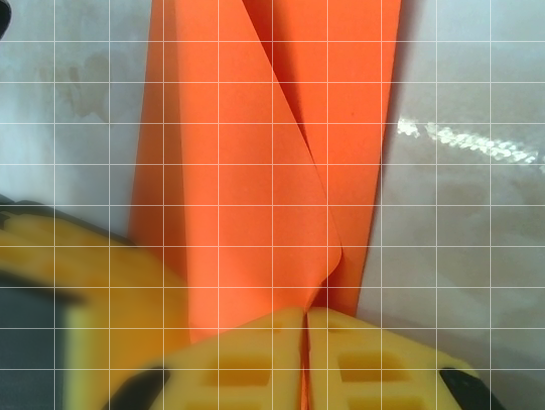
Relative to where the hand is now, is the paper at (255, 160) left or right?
left
